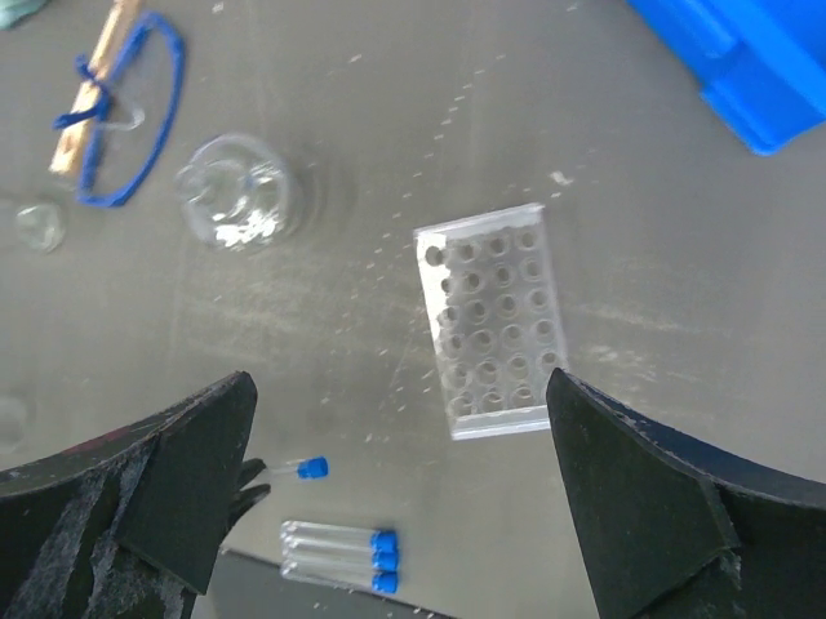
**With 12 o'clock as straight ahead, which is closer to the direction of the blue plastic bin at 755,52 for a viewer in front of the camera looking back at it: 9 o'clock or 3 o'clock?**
9 o'clock

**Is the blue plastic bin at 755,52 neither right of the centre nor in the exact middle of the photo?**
no

